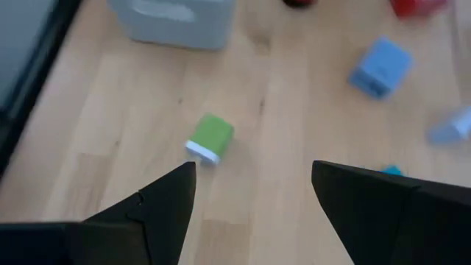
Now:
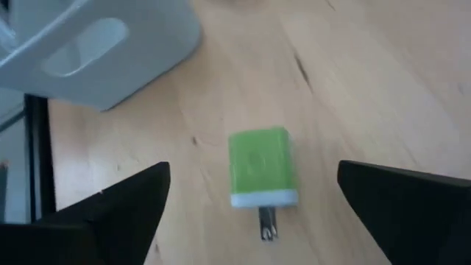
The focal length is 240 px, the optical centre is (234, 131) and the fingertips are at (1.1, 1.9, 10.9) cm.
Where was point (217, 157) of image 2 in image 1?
[188, 117]
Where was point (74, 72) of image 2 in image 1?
[145, 14]
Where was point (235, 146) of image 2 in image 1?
[206, 119]
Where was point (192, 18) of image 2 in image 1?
[226, 33]
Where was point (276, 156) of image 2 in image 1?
[221, 137]
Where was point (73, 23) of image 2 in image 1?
out of view
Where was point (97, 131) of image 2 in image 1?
[114, 49]
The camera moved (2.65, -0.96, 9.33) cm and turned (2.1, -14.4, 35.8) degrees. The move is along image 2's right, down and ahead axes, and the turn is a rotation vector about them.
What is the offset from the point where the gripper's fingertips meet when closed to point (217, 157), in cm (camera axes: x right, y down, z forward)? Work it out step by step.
Same point in image 1: (188, 117)
Lens distortion: small
Without the rotation = (188, 117) rotated by (-2.1, 14.4, -35.8) degrees = (248, 136)
Parallax in x = 248 − 217 = 31 px
Pixels from centre = 248 − 234 = 14 px
Depth = (focal length × move right − pixels from centre × move ahead) ÷ parallax = (240 × 2.65 − 14 × 9.33) ÷ 31 = (636 − 130.62) ÷ 31 = 505.38 ÷ 31 = 16.3 cm
Right of the camera = (x − centre x) × depth ÷ focal length = (217 − 234) × 16.3 ÷ 240 = -1.2 cm
Down from the camera = (y − centre y) × depth ÷ focal length = (157 − 131) × 16.3 ÷ 240 = 1.8 cm
From the fingertips = (right, down, depth) − fingertips = (-1.2, 1.8, 16.3) − (1.1, 1.9, 10.9) = (-2.3, -0.1, 5.4) cm
Would the fingertips close on that exact spot? no
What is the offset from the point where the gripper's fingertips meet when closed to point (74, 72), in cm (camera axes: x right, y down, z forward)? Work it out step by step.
Same point in image 1: (145, 14)
Lens distortion: small
Without the rotation = (145, 14) rotated by (-2.1, 14.4, -35.8) degrees = (163, 83)
Parallax in x = 163 − 74 = 89 px
Pixels from centre = 163 − 234 = -71 px
Depth = (focal length × move right − pixels from centre × move ahead) ÷ parallax = (240 × 2.65 − (-71) × 9.33) ÷ 89 = (636 − (-662.43)) ÷ 89 = 1298.43 ÷ 89 = 14.6 cm
Right of the camera ≈ -9.9 cm
Down from the camera ≈ -3.6 cm
From the fingertips = (right, down, depth) − fingertips = (-9.9, -3.6, 14.6) − (1.1, 1.9, 10.9) = (-11.0, -5.5, 3.7) cm
Would the fingertips close on that exact spot? no
